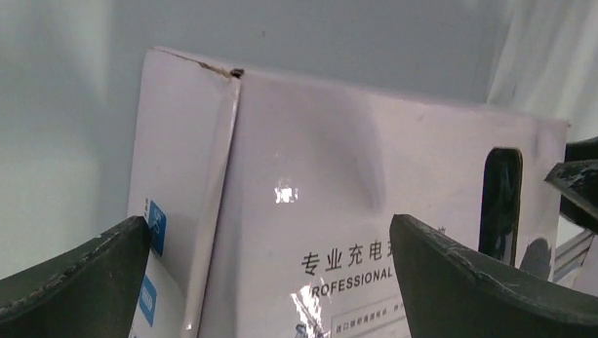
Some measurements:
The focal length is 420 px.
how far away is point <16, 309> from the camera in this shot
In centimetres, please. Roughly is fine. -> 7 cm
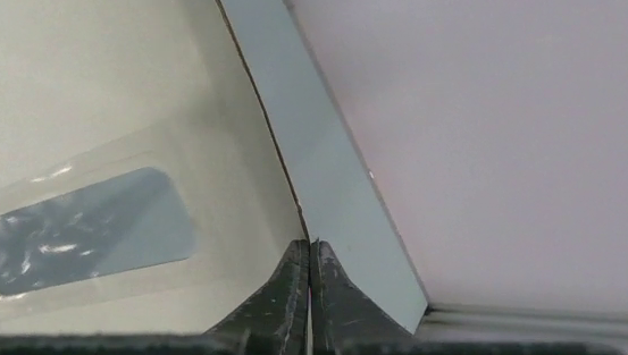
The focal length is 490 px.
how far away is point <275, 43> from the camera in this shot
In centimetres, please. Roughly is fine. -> 59 cm
